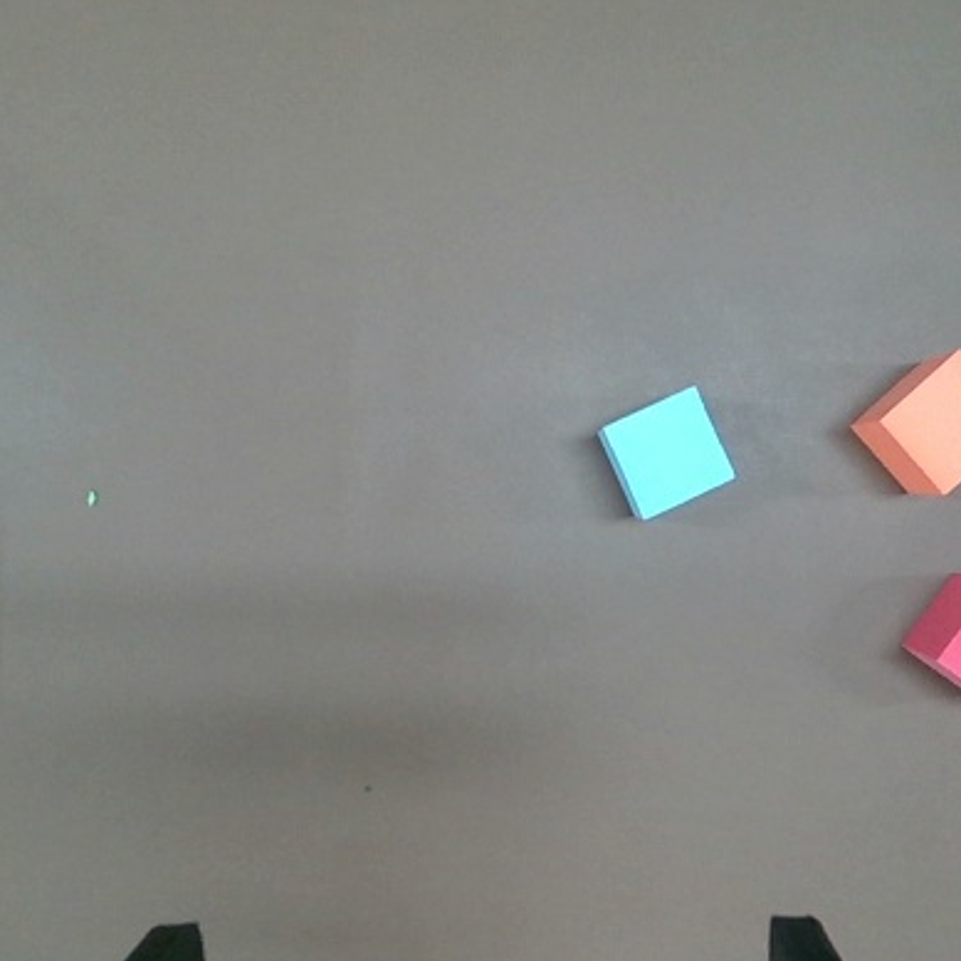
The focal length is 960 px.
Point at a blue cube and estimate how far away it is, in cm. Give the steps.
Pixel: (663, 448)
Opposite edges: (619, 475), (716, 431)
Apparent size = sqrt((716 - 619)**2 + (475 - 431)**2) = 107 px
True size ~ 6.2 cm
Distance from the camera = focal length * true size / apparent size = 960 * 6.2 / 107 = 55.6 cm
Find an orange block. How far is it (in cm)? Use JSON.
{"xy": [944, 418], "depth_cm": 55.7}
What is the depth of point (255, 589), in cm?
62.5
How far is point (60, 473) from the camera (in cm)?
61.6
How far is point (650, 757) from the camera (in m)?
0.639
